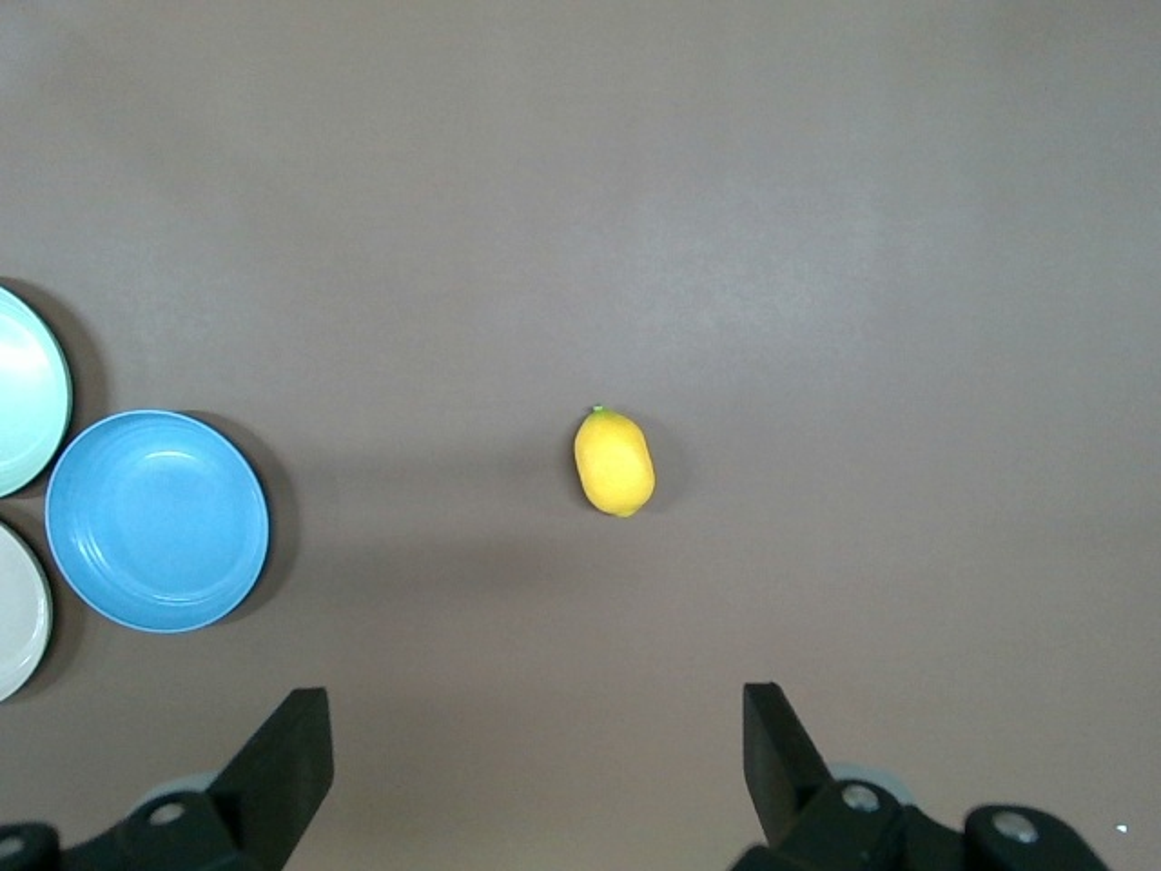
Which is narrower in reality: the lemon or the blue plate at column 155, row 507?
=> lemon
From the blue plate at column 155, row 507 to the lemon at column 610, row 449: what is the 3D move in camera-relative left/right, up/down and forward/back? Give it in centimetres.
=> right by 40.0, up by 5.3 and back by 7.2
